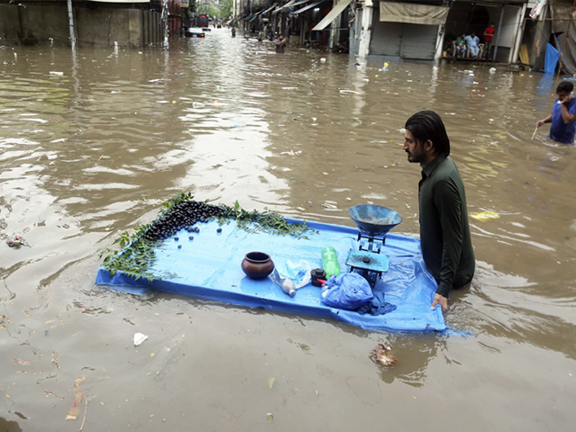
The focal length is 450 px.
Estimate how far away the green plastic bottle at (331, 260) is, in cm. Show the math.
Edge pixels: (326, 247), (333, 275)
Actual size ≈ 25.1 cm
Apparent size = √((333 - 326)² + (275 - 247)²) = 29 px
Distance = focal length · actual size / apparent size = 450 · 25.1 / 29 = 389.5 cm
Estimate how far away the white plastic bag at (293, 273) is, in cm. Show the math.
Edge pixels: (270, 277), (310, 277)
Actual size ≈ 33.1 cm
Apparent size = 310 - 270 = 40 px
Distance = focal length · actual size / apparent size = 450 · 33.1 / 40 = 372.4 cm
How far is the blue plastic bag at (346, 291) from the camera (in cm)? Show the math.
Edge pixels: (320, 295), (373, 295)
Actual size ≈ 38.9 cm
Apparent size = 373 - 320 = 53 px
Distance = focal length · actual size / apparent size = 450 · 38.9 / 53 = 330.3 cm
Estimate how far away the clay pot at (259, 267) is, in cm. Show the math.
Edge pixels: (241, 265), (274, 265)
Actual size ≈ 26.3 cm
Apparent size = 274 - 241 = 33 px
Distance = focal length · actual size / apparent size = 450 · 26.3 / 33 = 358.6 cm
